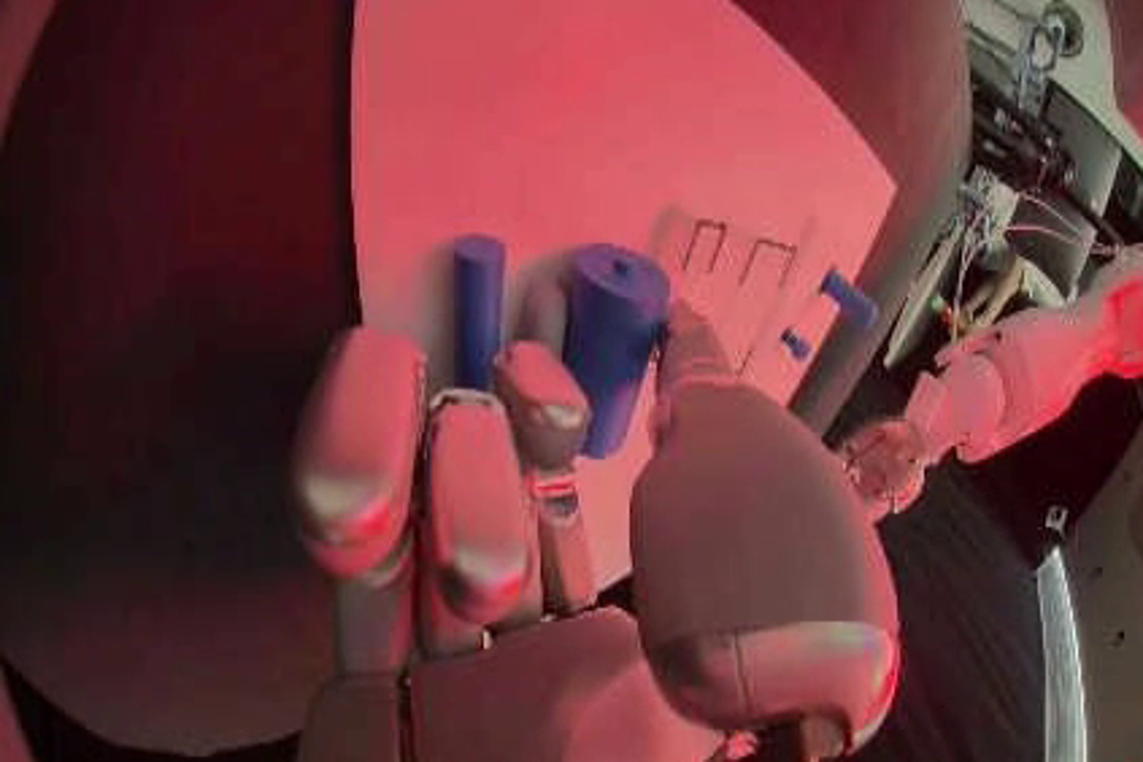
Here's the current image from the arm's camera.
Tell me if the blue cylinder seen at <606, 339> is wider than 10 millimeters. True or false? True
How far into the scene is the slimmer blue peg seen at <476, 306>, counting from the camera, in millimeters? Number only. 94
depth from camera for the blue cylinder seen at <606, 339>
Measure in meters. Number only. 0.111
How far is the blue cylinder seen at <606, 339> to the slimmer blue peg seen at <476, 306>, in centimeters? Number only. 3.9
